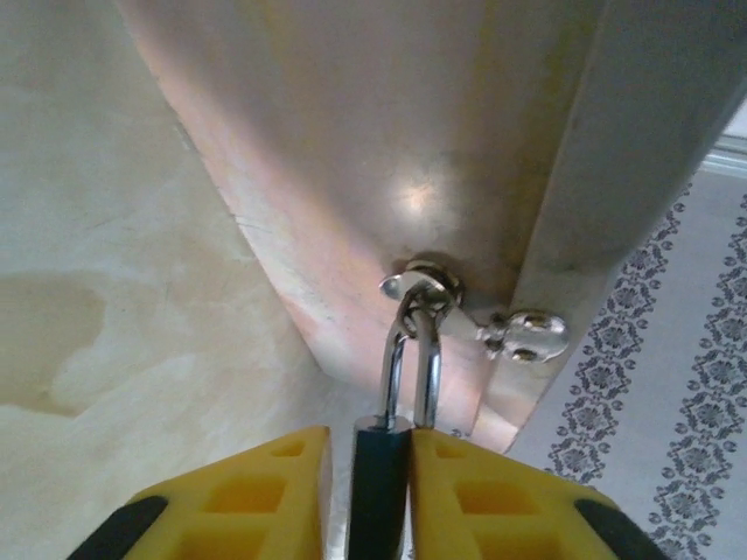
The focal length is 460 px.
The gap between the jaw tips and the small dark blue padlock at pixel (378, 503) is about 1 cm.
